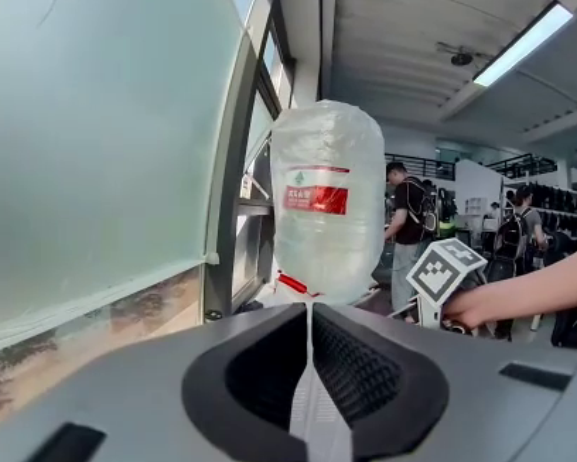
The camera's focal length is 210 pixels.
1. Can you tell how far the bottle seen at column 325, row 194 is from the camera? A rough figure will do.
Approx. 44 centimeters.
2. Along the viewing direction, how far away is the point at column 321, row 167? A rough figure will do.
Approx. 43 centimeters.
3. Out of the point at column 405, row 96 and the point at column 458, row 147, which one is the farther away?
The point at column 458, row 147.
4. Give the depth of the point at column 318, row 133 relative to the camera. A rough figure will do.
Approx. 43 centimeters.
5. Q: distance between the bottle seen at column 325, row 194 and the point at column 440, row 146? A rough figure will do.
Approx. 457 centimeters.
6. Straight-line distance, the point at column 232, row 65 to the point at column 458, row 147? A rough figure will do.
Approx. 465 centimeters.
7. please estimate depth for the point at column 468, row 303
A rough figure will do.
Approx. 23 centimeters.
8. Can you tell how far the point at column 232, row 65 is from the camera? A rough figure will do.
Approx. 89 centimeters.
